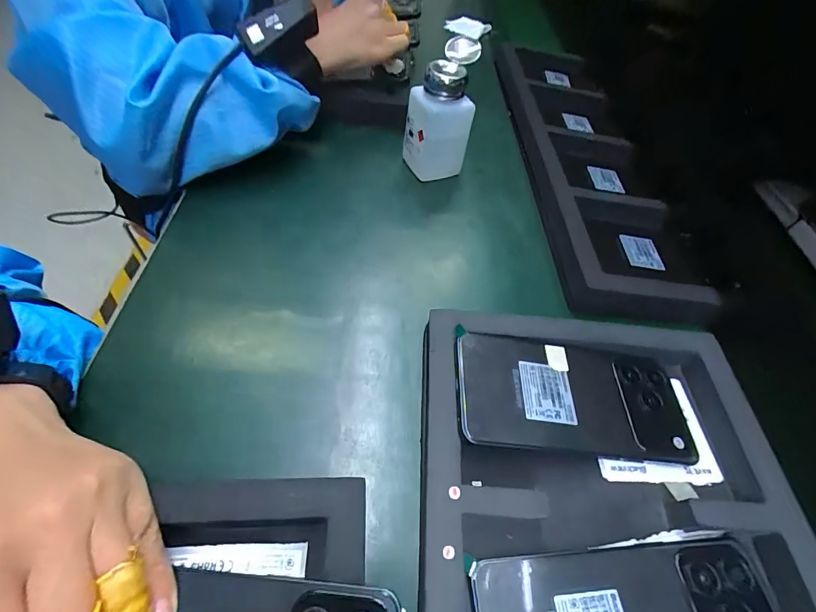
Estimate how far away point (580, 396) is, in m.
0.25
